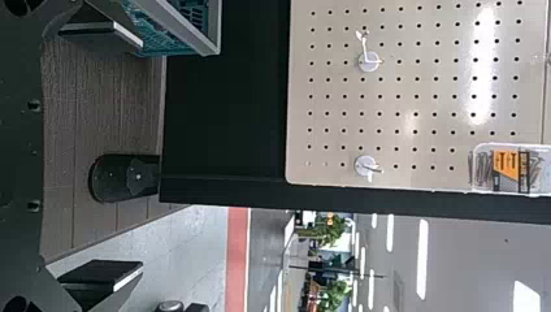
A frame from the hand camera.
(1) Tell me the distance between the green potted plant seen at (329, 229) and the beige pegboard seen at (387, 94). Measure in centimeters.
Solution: 469.6 centimeters
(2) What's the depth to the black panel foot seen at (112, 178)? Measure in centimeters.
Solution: 42.8 centimeters
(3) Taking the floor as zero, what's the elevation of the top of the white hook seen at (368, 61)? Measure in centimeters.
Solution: 40.6 centimeters
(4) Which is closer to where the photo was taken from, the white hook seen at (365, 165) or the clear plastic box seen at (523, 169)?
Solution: the clear plastic box
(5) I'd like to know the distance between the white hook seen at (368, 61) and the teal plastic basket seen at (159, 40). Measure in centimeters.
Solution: 33.6 centimeters
